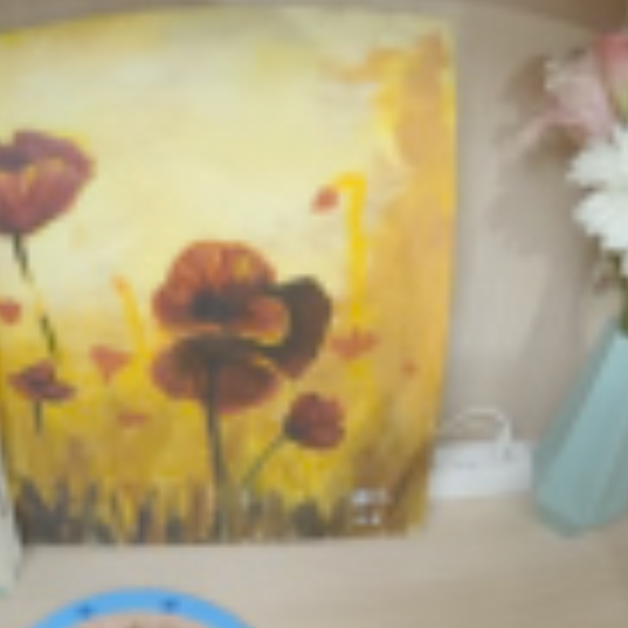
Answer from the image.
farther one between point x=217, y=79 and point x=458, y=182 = point x=458, y=182
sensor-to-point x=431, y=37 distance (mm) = 361
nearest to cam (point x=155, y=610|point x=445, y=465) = point x=155, y=610
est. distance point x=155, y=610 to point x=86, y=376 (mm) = 185
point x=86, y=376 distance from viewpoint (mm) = 402
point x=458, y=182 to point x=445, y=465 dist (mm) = 246
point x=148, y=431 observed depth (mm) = 420
